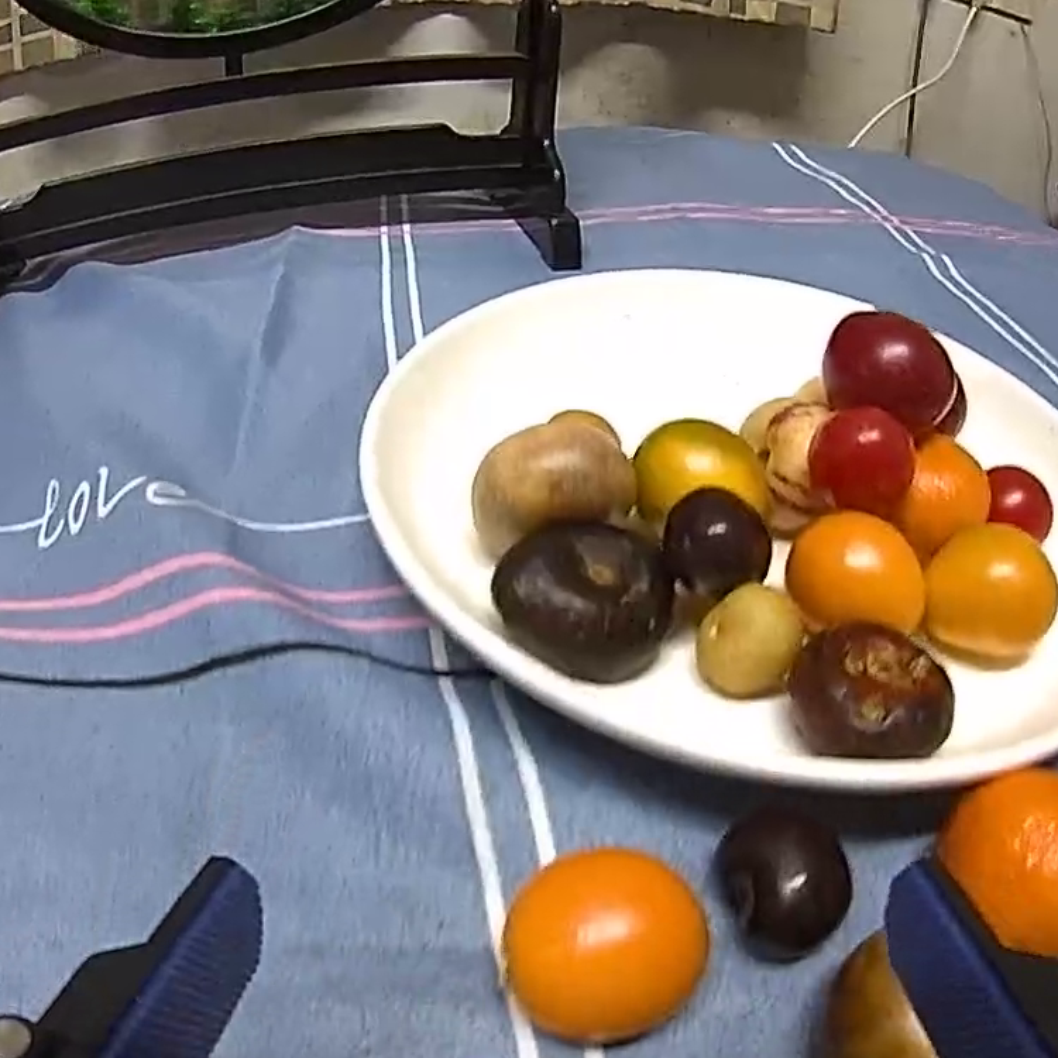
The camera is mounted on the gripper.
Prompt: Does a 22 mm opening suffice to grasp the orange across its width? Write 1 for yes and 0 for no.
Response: 0

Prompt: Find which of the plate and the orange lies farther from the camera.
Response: the plate

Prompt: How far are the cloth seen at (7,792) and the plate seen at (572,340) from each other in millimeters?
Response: 252 mm

